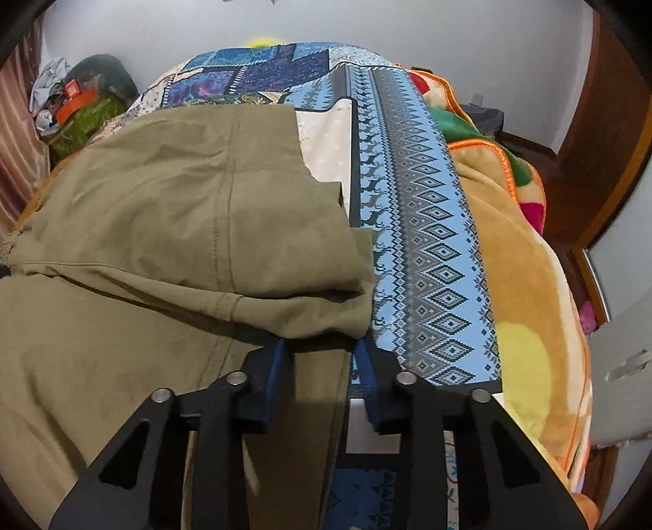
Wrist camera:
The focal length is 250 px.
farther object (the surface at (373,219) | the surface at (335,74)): The surface at (335,74)
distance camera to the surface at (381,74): 26 cm
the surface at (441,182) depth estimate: 17 cm
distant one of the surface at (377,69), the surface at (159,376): The surface at (377,69)
